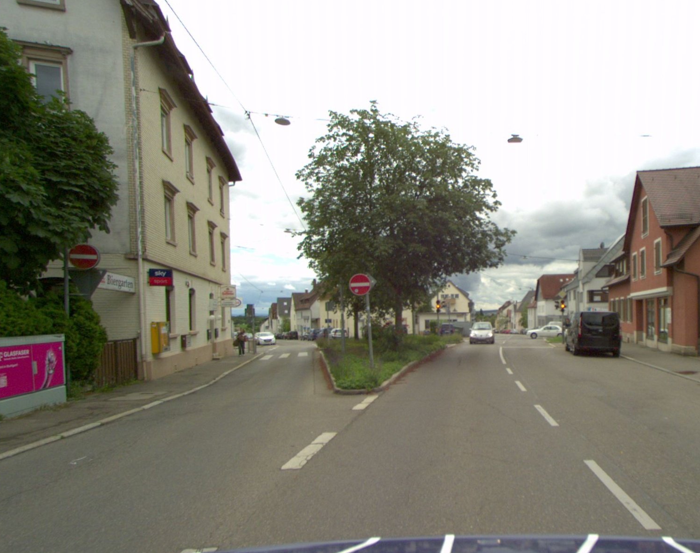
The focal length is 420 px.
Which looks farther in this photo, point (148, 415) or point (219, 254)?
point (219, 254)

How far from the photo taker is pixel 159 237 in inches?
671

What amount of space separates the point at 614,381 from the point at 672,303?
34.1 feet

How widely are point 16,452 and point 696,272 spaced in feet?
67.0

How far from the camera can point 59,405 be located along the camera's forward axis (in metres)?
10.8

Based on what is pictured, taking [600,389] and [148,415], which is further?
[148,415]

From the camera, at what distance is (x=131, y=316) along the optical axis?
50.4 feet

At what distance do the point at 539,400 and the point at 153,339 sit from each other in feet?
41.9

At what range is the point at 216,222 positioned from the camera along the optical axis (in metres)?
26.7

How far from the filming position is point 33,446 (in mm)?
7958

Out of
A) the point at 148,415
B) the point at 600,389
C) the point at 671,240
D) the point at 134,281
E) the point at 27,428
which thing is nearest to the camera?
the point at 600,389

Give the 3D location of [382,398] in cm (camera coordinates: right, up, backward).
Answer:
(79, -269, -925)

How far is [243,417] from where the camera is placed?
8.55 metres

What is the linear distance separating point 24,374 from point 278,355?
17.9 m

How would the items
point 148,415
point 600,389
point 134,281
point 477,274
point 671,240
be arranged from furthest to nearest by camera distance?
point 477,274 > point 671,240 > point 134,281 > point 148,415 > point 600,389

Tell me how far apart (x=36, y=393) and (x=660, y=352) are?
21759 millimetres

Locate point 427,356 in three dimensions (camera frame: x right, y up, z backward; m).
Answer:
(3.48, -3.49, -18.13)

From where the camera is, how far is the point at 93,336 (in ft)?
39.1

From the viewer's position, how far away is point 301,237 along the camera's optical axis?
21194 mm

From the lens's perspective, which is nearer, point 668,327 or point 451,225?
point 451,225

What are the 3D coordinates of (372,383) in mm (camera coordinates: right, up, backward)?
(562, -2372, -9381)

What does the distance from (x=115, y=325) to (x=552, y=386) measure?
525 inches

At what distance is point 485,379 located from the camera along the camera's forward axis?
1078cm
